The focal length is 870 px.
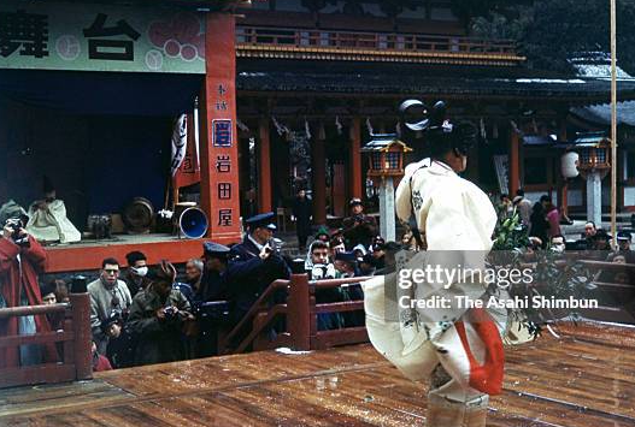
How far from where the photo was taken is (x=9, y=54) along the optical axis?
11.2m

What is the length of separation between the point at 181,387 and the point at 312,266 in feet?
8.67

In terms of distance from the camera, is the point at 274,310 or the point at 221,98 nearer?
the point at 274,310

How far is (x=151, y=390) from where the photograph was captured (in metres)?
6.63

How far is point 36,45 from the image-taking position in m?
11.4

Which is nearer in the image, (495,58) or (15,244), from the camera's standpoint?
(15,244)

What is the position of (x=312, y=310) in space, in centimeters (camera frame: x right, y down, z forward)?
(-4, 90, 803)

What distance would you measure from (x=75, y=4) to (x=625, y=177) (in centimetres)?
2056

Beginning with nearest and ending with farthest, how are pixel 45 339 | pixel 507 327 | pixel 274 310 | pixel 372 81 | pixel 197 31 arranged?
pixel 507 327 → pixel 45 339 → pixel 274 310 → pixel 197 31 → pixel 372 81

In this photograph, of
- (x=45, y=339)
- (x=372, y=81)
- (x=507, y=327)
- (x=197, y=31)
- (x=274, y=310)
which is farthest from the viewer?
(x=372, y=81)

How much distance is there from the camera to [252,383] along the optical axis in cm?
682

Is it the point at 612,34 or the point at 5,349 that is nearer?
the point at 5,349

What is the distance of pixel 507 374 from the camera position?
6.98m

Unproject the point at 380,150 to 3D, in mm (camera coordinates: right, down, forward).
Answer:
(1147, -1148, 15838)

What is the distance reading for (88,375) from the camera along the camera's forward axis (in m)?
7.06

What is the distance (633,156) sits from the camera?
91.6ft

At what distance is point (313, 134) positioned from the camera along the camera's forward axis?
2101cm

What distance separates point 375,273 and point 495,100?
15.1 metres

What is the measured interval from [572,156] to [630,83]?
573 centimetres

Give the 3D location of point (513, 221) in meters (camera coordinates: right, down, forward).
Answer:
(1.79, 0.08, 7.88)

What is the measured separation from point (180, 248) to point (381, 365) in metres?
5.54

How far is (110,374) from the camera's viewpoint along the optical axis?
7236mm

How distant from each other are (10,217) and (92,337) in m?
1.86
